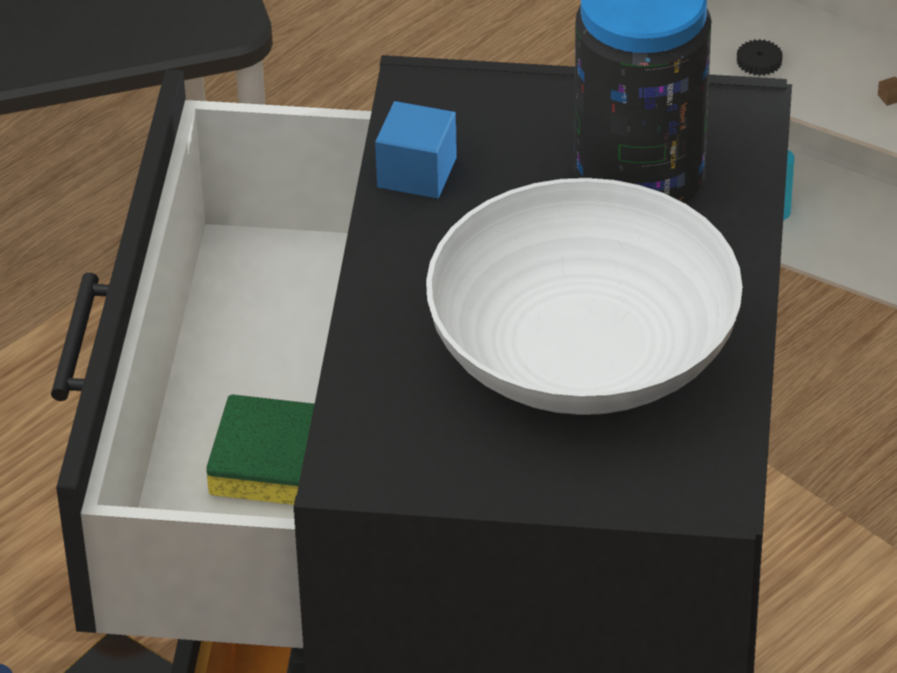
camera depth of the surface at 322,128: 2.33 metres
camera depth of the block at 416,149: 2.19 metres
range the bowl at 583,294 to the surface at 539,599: 0.20 metres
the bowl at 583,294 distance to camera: 2.14 metres
